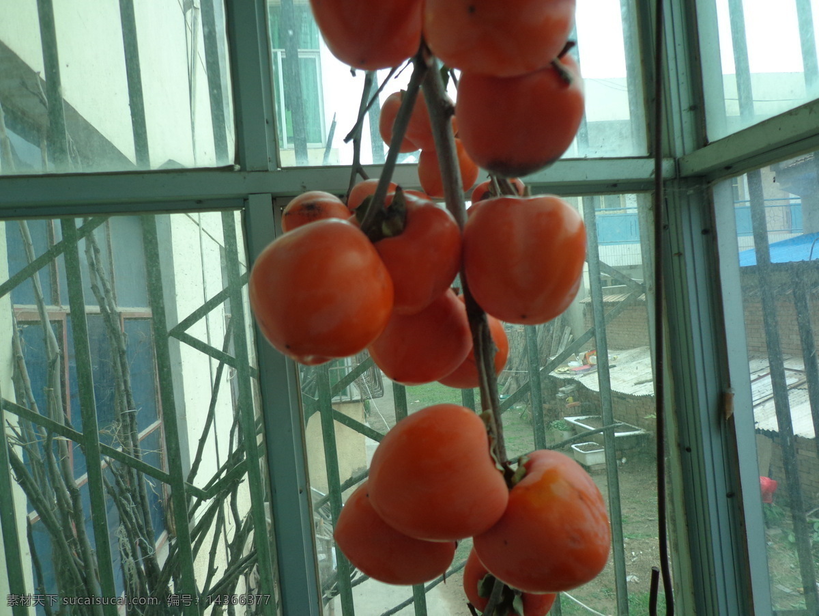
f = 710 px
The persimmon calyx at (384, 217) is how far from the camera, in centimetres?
Looks like 38 cm.
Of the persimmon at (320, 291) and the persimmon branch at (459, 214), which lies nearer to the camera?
The persimmon is nearer.
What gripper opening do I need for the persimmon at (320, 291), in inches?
3 in
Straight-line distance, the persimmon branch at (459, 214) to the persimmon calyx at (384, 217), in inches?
Just about 2 in.
